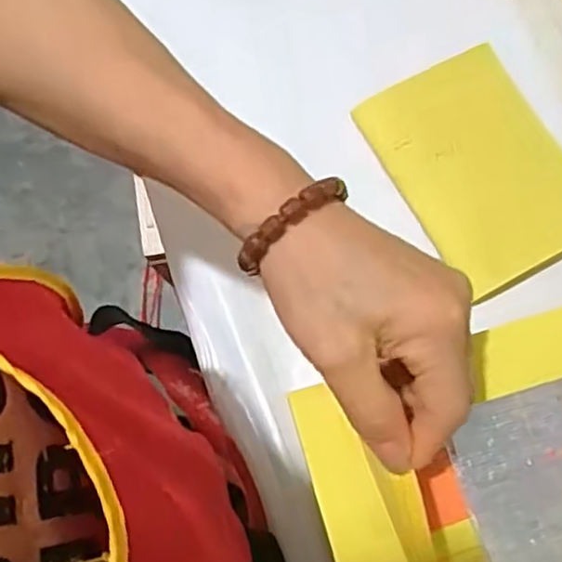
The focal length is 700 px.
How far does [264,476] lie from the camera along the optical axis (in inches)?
17.86

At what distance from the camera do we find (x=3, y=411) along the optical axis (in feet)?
0.614

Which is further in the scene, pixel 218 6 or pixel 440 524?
pixel 218 6

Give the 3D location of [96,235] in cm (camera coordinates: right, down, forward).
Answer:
(-39.5, -9.7, 150.0)

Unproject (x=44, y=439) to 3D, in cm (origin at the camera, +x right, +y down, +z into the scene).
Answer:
(-6.7, 4.5, 19.8)

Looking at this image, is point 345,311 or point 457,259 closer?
point 345,311

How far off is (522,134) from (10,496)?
413 mm

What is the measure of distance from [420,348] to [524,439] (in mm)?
95

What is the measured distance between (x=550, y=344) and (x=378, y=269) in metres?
0.110

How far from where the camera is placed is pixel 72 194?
1.501 m

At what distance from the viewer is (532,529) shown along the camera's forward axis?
295 mm

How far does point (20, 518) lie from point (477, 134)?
15.66 inches

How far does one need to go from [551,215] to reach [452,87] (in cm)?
11.3

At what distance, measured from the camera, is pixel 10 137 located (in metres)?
1.560

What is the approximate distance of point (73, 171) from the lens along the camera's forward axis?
4.929 ft

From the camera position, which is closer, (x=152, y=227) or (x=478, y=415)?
(x=478, y=415)

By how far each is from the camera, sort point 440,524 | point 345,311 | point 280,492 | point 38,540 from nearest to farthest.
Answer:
point 38,540
point 345,311
point 440,524
point 280,492

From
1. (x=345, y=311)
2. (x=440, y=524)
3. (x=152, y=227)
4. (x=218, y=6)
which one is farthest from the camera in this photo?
(x=152, y=227)

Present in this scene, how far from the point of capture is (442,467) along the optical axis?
11.81 inches

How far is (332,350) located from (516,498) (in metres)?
0.119

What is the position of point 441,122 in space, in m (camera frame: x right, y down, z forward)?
(0.112, -0.111, 0.486)

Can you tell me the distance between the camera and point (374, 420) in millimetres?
252

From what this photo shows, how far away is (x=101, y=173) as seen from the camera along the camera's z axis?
1.501m
